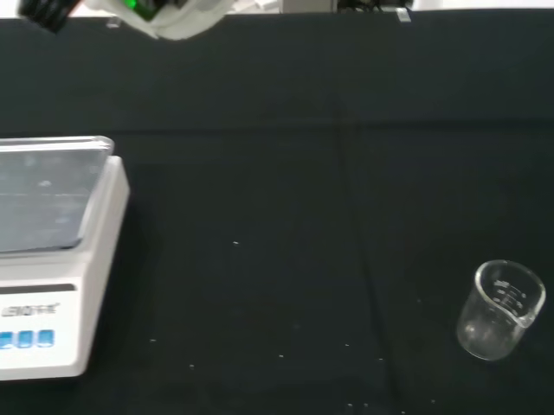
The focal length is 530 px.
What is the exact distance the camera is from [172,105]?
73.0cm

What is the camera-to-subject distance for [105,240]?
500 mm

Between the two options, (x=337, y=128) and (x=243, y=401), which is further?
(x=337, y=128)

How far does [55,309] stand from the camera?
43.5 centimetres

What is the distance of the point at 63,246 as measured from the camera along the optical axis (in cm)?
45.2

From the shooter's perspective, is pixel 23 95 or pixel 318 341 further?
pixel 23 95

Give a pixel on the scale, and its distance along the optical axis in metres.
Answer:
(54, 260), 0.453 metres

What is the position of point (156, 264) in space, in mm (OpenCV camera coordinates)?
(-124, 56, 531)

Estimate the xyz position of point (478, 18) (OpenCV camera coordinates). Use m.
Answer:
(0.347, -0.333, 0.933)

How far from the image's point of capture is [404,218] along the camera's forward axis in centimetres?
58.2

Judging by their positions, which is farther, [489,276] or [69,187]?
[69,187]

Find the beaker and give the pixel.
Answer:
[500,309]

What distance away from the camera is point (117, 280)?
1.693 ft

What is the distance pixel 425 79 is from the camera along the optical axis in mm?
787

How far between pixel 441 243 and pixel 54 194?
0.39 m

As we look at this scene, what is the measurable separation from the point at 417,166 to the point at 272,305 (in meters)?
0.27

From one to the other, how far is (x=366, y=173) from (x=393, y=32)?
1.214 ft

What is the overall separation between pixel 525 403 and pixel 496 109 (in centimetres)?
43.2

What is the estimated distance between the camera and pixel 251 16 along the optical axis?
0.92 metres
